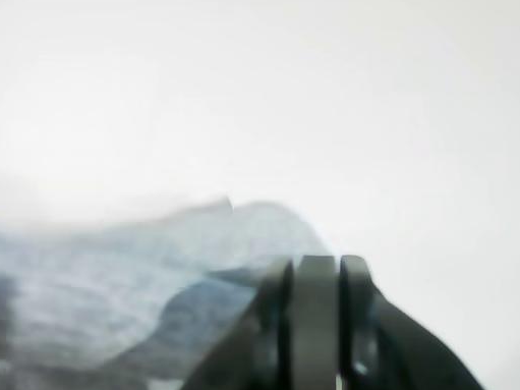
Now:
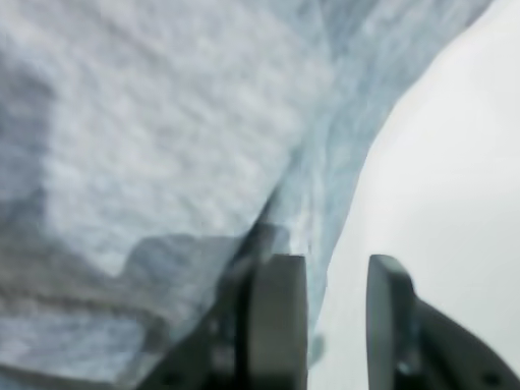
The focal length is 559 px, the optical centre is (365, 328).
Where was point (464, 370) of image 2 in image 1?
on the gripper
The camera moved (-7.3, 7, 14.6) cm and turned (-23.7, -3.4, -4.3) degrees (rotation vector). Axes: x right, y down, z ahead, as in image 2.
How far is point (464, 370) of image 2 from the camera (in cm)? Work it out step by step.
Same point in image 1: it moves with the camera, so can't triangulate
Depth by eye ≈ 8.2 cm
